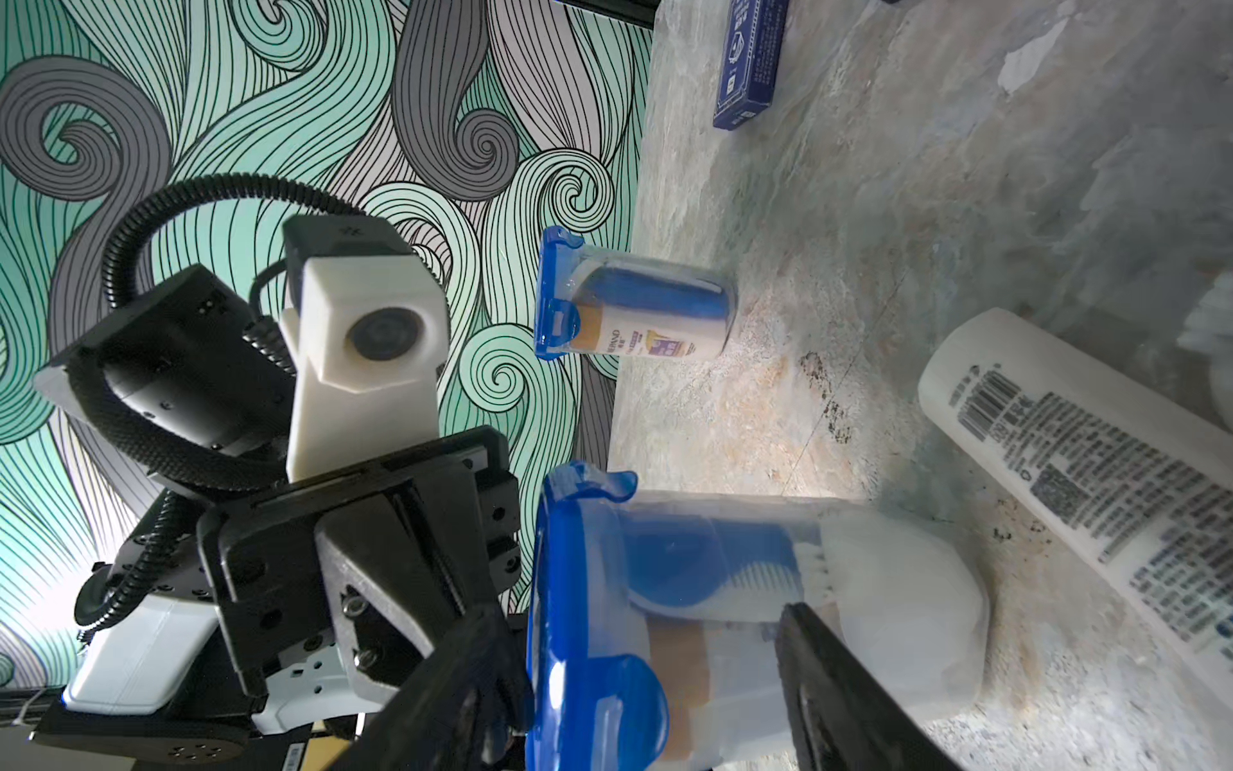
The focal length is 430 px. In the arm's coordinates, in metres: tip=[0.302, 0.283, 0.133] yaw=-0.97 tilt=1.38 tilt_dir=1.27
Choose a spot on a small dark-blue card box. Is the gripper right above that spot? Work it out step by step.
Small dark-blue card box: pixel (750, 67)
Spot straight below the gripper: (1049, 620)
Error right in the picture ~ -0.057 m
Error up in the picture ~ 0.313 m
Picture right, in the arm's axes = (cos(yaw), sin(yaw)) = (cos(-0.97), sin(-0.97)) = (0.565, -0.825)
Picture up, in the arm's axes = (-sin(yaw), cos(yaw)) = (0.825, 0.565)
Move = error right * picture right + error up * picture up = -0.057 * (0.565, -0.825) + 0.313 * (0.825, 0.565) = (0.226, 0.224) m
New position = tip + move = (0.302, 0.283) + (0.226, 0.224) = (0.528, 0.507) m
Length of the move = sqrt(0.226**2 + 0.224**2) = 0.318 m
Lined up (within 0.02 m)? 0.318 >= 0.02, so no
